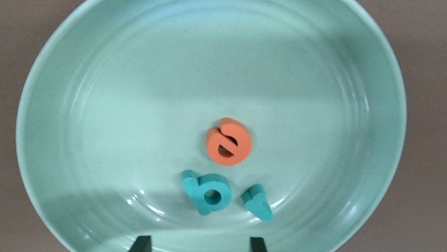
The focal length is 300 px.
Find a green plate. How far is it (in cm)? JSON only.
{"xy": [66, 59], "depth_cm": 12.8}
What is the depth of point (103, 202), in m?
0.18
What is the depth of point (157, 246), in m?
0.20
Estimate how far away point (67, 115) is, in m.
0.15
